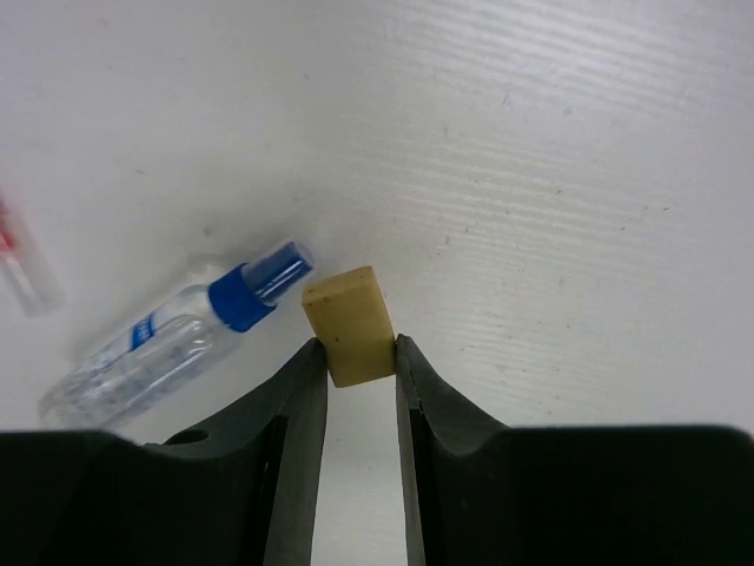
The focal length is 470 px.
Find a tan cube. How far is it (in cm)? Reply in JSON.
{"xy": [344, 305], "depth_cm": 13.4}
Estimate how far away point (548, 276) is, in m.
0.189
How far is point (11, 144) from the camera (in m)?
0.181
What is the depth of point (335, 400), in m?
0.210
